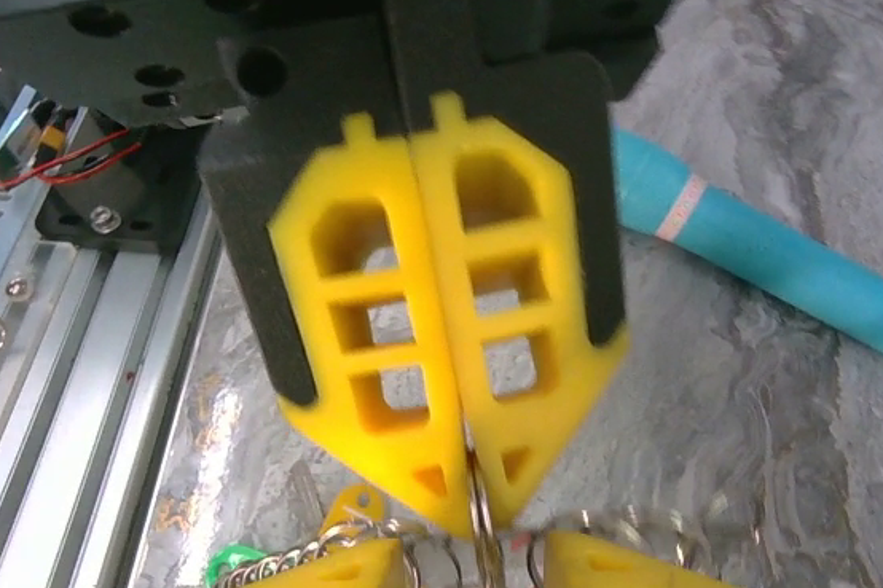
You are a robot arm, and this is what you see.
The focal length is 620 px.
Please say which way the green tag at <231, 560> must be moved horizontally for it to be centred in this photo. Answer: Right.
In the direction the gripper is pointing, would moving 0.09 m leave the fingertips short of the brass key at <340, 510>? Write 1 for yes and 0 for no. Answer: 1
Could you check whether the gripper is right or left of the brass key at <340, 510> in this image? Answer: Right.
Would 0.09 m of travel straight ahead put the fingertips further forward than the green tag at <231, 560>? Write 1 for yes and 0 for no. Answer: 0
